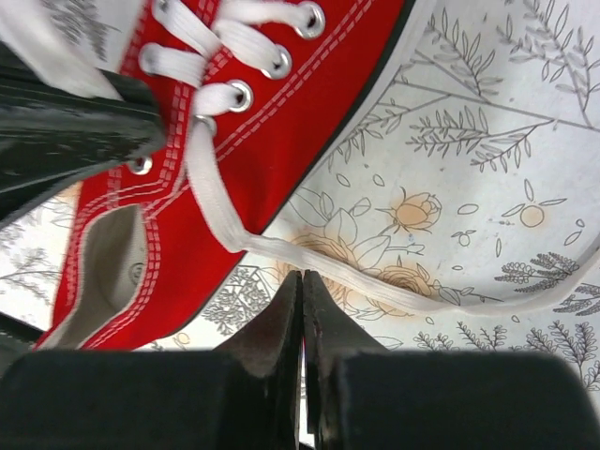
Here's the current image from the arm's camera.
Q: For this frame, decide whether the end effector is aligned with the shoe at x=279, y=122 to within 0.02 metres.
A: No.
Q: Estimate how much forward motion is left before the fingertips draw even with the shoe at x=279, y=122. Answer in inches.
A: Around 1.4 inches.
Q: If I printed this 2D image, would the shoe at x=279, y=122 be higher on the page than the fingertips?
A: Yes.
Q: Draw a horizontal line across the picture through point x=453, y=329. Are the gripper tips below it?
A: No.
